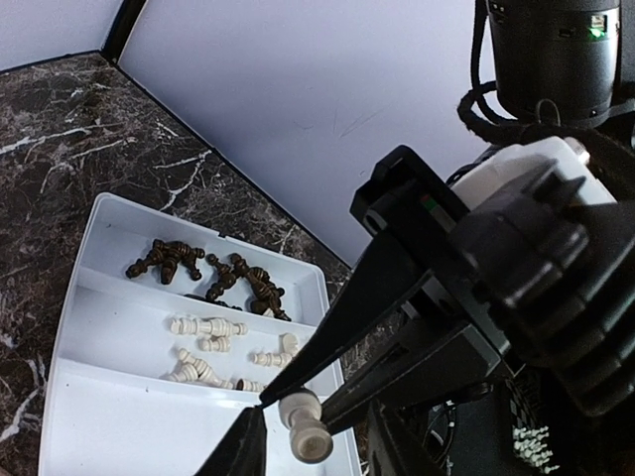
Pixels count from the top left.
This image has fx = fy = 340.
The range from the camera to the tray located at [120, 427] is 21.0cm.
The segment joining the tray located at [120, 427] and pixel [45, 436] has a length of 7.2cm.
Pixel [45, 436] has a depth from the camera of 14.4cm.
